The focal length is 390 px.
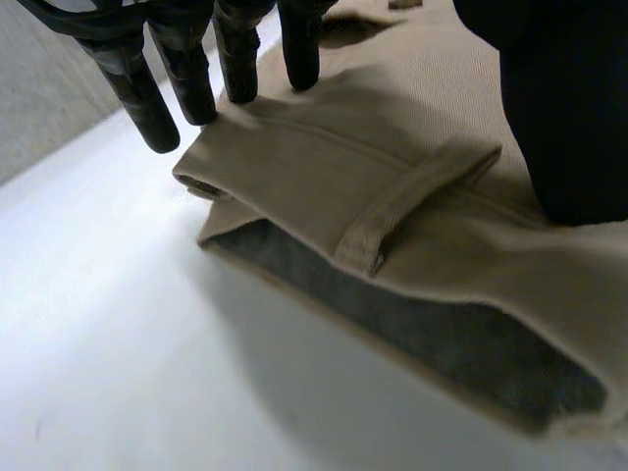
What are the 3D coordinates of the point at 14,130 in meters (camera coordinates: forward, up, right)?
(0.521, 0.147, -0.411)

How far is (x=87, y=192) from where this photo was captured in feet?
1.110

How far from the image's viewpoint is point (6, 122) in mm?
514

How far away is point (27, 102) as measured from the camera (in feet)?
1.707

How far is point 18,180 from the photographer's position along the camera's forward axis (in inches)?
20.17

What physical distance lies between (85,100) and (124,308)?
479 millimetres

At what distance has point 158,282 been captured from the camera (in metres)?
0.221

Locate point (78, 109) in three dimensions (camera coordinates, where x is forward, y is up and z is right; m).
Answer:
(0.557, 0.189, -0.345)

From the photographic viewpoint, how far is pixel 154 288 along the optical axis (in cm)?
21.9

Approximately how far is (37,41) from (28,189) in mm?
220

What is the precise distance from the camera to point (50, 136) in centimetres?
54.8

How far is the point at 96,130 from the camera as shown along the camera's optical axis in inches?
21.03

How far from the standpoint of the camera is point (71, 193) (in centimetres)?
35.8

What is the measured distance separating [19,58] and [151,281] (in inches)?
18.93

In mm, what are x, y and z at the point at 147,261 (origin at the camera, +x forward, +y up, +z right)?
(237, -14, -103)

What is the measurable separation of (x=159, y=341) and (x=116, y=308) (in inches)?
1.67
